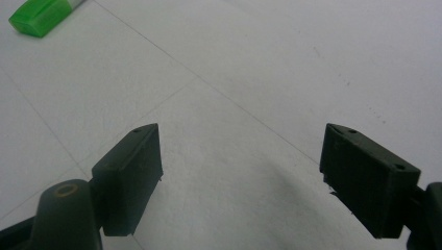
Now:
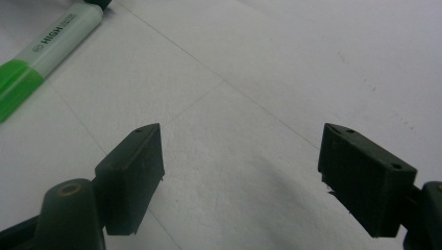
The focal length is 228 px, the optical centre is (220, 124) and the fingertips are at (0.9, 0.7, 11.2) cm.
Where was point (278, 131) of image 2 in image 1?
[252, 128]
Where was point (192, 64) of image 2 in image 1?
[165, 60]
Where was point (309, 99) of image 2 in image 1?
[283, 94]
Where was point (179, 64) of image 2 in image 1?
[152, 60]
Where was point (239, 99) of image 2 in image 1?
[212, 95]
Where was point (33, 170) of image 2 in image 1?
out of view
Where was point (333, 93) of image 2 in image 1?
[308, 88]
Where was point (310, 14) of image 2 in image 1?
[287, 10]
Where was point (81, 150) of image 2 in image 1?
[43, 151]
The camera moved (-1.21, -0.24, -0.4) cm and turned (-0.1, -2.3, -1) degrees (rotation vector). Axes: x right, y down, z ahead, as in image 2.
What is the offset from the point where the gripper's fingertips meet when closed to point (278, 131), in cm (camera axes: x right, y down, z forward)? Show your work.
Same point in image 1: (252, 128)
Lens distortion: small
With the camera's turn undone = (252, 128) rotated by (0.1, 2.3, 1) degrees = (261, 128)
Disparity in x = 261 - 278 = -17 px
Pixels from centre = 261 - 220 = 41 px
Depth = (focal length × move right - pixels from centre × move ahead) / disparity = (228 × (-1.21) - 41 × (-0.4)) / (-17) = (-275.88 - (-16.4)) / (-17) = -259.48 / (-17) = 15.3 cm
Right of the camera = (x - centre x) × depth / focal length = (278 - 220) × 15.3 / 228 = 3.9 cm
Down from the camera = (y - centre y) × depth / focal length = (131 - 124) × 15.3 / 228 = 0.5 cm
Offset = (right, down, depth) - fingertips = (3.9, 0.5, 15.3) - (0.9, 0.7, 11.2) = (3.0, -0.2, 4.1) cm
If I closed now, would that point be between the fingertips? no
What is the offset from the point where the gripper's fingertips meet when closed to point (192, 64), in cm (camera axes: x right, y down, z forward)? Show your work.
Same point in image 1: (165, 60)
Lens distortion: small
With the camera's turn undone = (165, 60) rotated by (0.1, 2.3, 1) degrees = (176, 59)
Disparity in x = 176 - 192 = -16 px
Pixels from centre = 176 - 220 = -44 px
Depth = (focal length × move right - pixels from centre × move ahead) / disparity = (228 × (-1.21) - (-44) × (-0.4)) / (-16) = (-275.88 - 17.6) / (-16) = -293.48 / (-16) = 18.3 cm
Right of the camera = (x - centre x) × depth / focal length = (192 - 220) × 18.3 / 228 = -2.2 cm
Down from the camera = (y - centre y) × depth / focal length = (64 - 124) × 18.3 / 228 = -4.8 cm
Offset = (right, down, depth) - fingertips = (-2.2, -4.8, 18.3) - (0.9, 0.7, 11.2) = (-3.1, -5.5, 7.1) cm
If I closed now, would that point be between the fingertips? no
